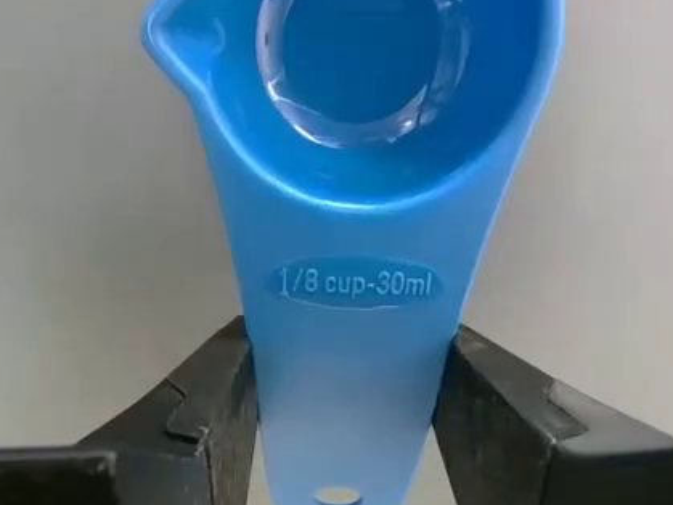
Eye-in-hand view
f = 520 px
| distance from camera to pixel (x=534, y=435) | 2.5 in |
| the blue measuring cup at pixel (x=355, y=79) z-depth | 3.9 in |
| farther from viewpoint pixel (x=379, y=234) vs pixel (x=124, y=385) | pixel (x=124, y=385) |
